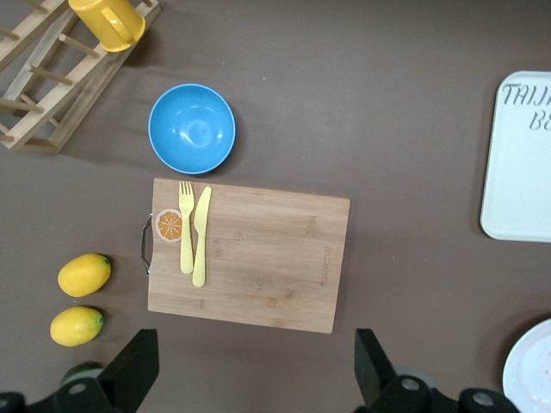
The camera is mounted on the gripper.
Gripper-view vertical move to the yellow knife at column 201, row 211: up
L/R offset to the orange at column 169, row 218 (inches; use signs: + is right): -7
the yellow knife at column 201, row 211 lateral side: left
